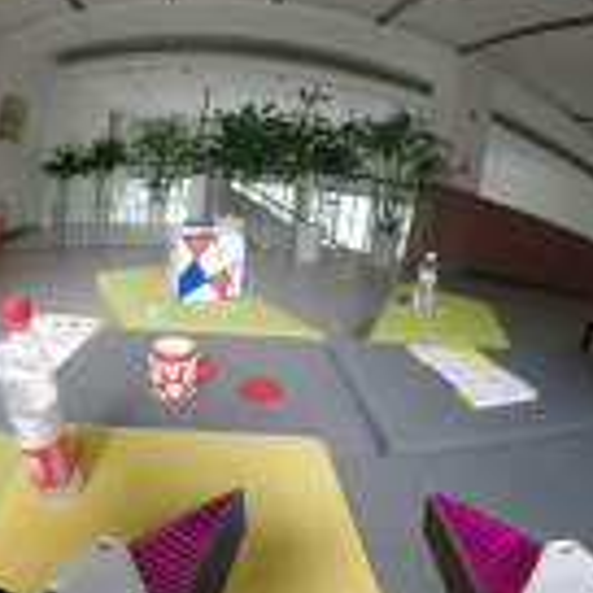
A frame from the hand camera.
- is there a small flat red disc here
- Yes
